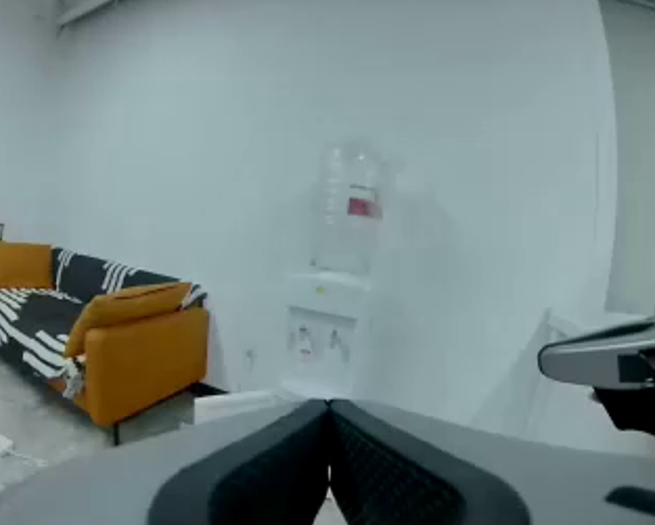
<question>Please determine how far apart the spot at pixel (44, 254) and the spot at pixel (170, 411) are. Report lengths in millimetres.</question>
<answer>1587 mm</answer>
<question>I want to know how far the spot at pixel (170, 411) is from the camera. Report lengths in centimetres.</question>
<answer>146.3 cm</answer>
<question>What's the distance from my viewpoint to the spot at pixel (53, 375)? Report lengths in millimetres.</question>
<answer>1019 mm</answer>
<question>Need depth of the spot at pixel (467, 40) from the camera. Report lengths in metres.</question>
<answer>1.173 m</answer>
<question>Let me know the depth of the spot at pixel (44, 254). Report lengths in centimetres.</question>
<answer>188.5 cm</answer>
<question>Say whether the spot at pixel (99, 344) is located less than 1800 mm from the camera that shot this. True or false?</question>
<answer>true</answer>
